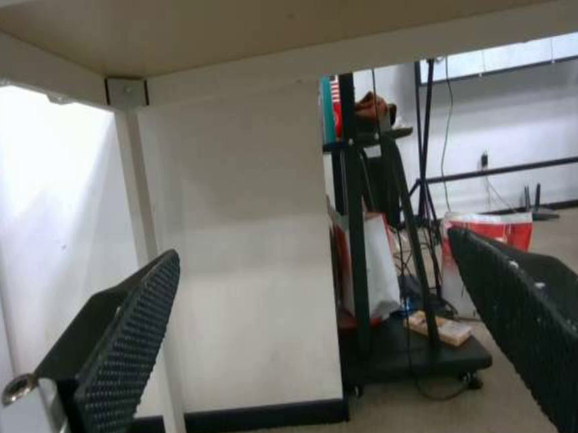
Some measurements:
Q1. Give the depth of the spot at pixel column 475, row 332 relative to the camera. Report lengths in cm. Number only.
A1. 121.3

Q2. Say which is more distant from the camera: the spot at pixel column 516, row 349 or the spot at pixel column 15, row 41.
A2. spot at pixel column 15, row 41

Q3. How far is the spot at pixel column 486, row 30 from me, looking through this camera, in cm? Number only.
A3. 65.8

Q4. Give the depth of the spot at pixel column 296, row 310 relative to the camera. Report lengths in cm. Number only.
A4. 87.3

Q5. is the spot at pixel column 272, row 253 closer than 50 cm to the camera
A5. No.

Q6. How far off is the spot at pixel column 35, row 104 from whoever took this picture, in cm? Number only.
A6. 86.9

